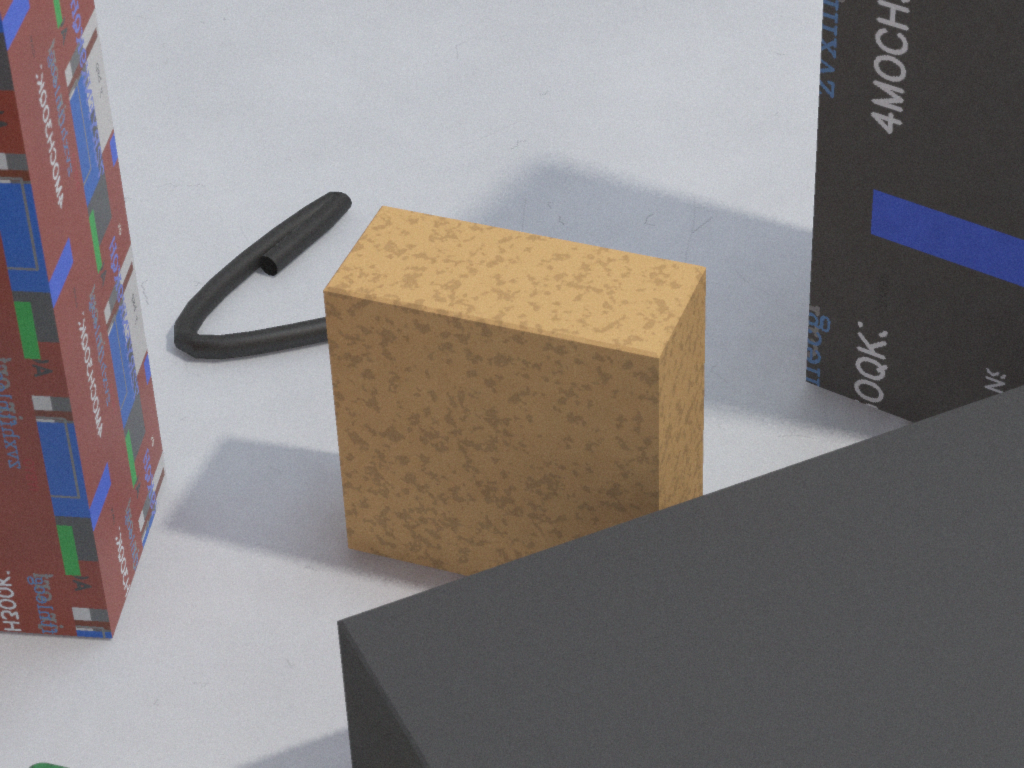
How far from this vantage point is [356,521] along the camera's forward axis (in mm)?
646

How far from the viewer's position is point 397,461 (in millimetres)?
629

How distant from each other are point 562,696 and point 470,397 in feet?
0.290

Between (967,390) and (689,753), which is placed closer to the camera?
(689,753)

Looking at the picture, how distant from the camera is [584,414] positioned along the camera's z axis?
0.598m

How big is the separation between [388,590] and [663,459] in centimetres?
8.2

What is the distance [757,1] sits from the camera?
0.847m

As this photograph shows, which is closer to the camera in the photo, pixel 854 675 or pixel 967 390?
pixel 854 675

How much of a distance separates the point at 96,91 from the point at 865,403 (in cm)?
21.9

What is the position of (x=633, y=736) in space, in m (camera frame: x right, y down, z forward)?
(0.024, 0.071, 0.537)

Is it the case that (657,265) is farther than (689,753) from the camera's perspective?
Yes

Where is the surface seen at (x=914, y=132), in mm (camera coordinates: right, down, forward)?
(95, -59, 631)

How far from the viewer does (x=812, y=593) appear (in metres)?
0.567

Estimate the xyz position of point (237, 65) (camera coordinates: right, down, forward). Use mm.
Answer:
(-85, -99, 828)

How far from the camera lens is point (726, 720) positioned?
1.770 ft

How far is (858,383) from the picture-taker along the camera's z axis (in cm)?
68.7

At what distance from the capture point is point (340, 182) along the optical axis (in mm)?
777

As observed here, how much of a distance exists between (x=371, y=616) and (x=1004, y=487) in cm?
14.4

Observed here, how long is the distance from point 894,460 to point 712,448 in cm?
8.6

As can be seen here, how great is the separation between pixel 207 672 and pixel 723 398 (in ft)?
0.519

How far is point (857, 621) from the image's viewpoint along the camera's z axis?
56.0 cm

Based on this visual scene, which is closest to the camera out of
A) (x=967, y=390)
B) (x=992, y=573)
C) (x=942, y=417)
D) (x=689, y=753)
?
(x=689, y=753)

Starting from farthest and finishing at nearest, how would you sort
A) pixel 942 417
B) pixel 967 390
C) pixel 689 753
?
pixel 967 390, pixel 942 417, pixel 689 753
